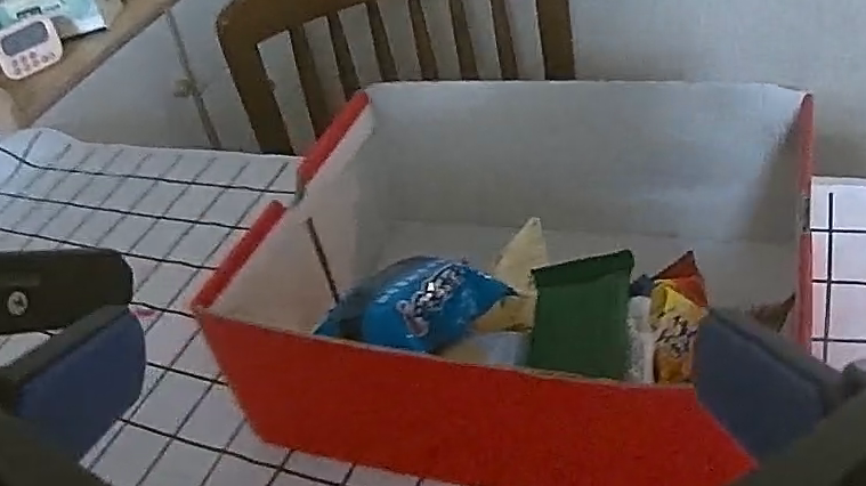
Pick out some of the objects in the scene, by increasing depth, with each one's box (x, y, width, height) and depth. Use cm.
- green snack bag: [527, 251, 107, 130]; 37.3 cm
- yellow snack bag: [650, 282, 56, 101]; 37.4 cm
- blue snack bag: [316, 257, 196, 96]; 38.1 cm
- yellow snack bag: [472, 218, 76, 115]; 45.3 cm

